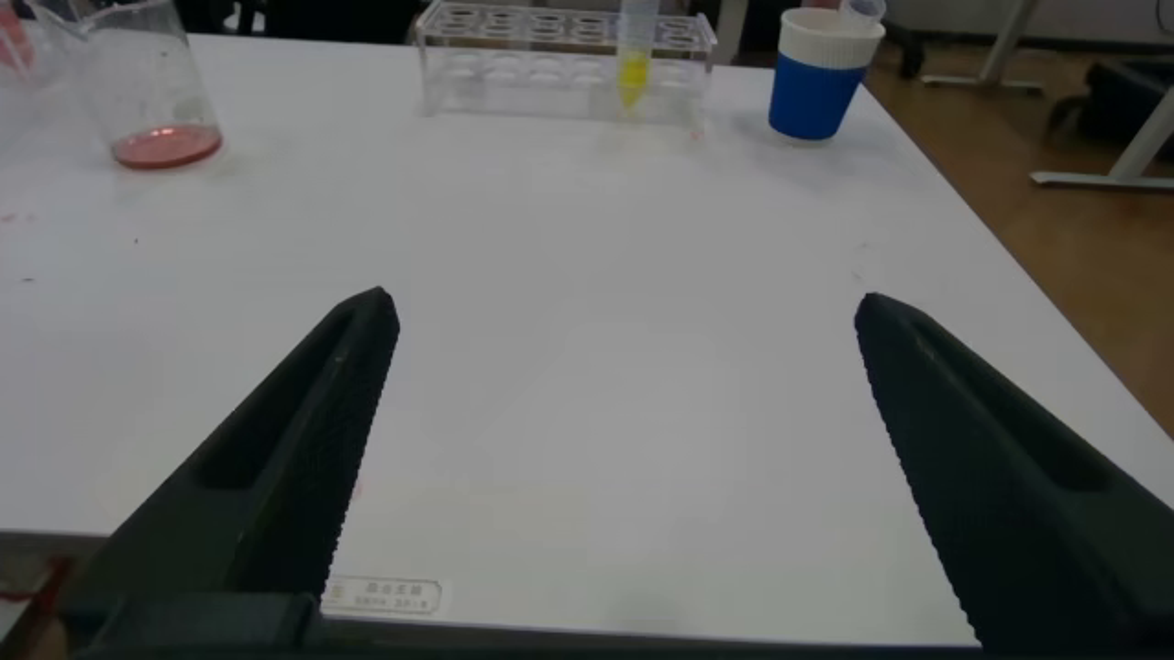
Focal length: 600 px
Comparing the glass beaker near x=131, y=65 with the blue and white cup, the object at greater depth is the blue and white cup.
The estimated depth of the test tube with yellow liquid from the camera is 47.7 centimetres.
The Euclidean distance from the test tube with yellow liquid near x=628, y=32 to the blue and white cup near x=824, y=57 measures 15.3 centimetres.
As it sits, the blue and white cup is 9.2 centimetres tall.
